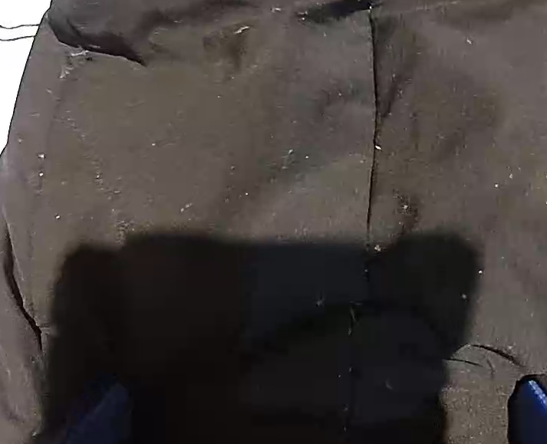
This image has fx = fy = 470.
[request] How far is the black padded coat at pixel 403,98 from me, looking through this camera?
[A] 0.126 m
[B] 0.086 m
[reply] A
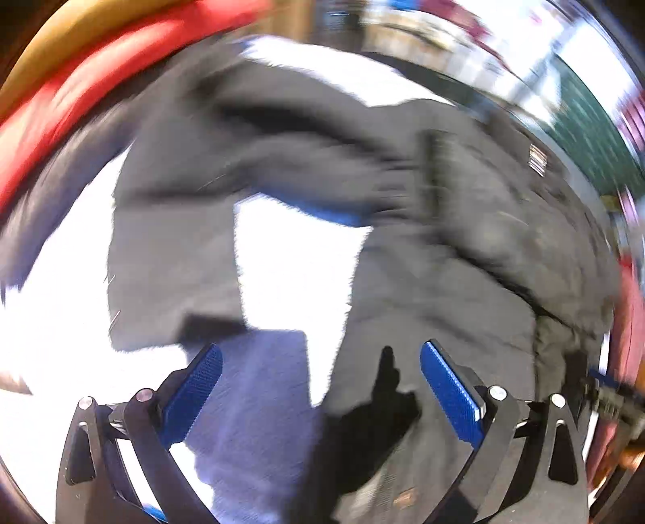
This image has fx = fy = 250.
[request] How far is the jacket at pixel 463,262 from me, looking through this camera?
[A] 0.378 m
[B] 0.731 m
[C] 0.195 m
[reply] C
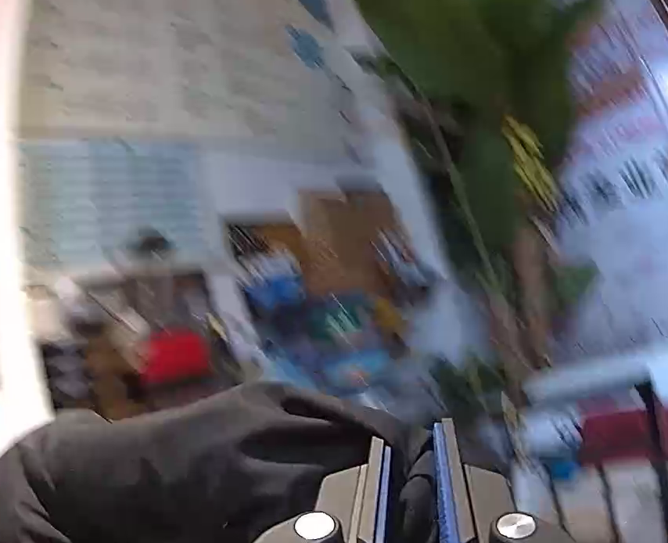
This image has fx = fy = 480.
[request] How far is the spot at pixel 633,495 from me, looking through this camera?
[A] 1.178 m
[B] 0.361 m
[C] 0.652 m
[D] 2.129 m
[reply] A
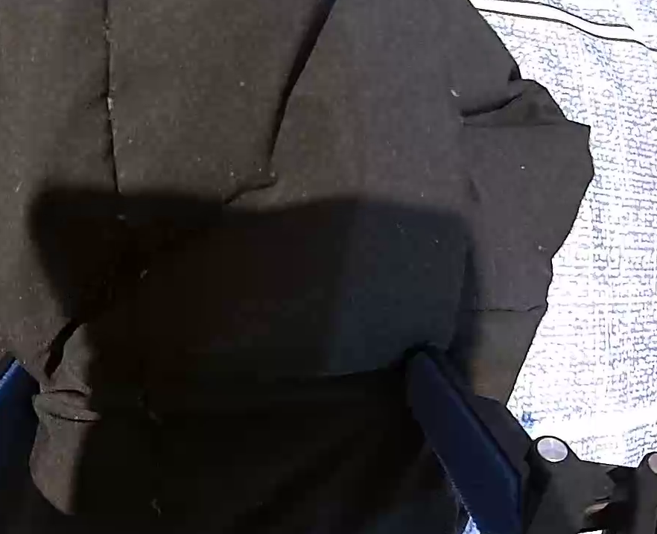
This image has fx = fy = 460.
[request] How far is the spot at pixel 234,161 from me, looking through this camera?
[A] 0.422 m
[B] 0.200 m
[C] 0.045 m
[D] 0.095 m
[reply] D
